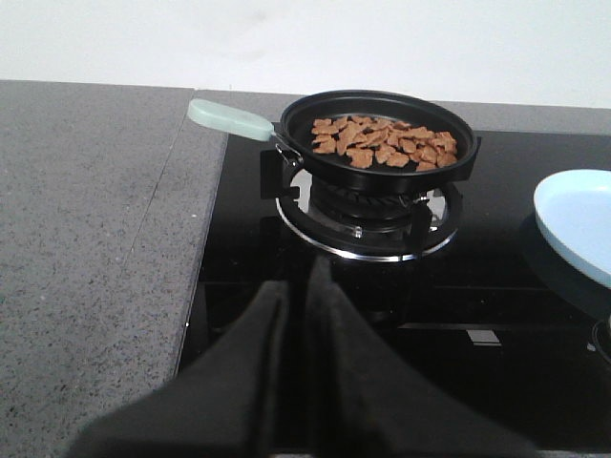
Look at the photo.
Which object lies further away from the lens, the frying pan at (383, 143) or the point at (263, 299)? The frying pan at (383, 143).
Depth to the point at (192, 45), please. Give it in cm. 63.5 centimetres.
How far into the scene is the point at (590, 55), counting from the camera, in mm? 664 millimetres.
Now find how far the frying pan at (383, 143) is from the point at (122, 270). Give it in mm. 241 millimetres.
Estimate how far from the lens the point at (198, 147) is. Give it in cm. 53.8 centimetres.
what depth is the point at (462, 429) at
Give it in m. 0.060 metres.
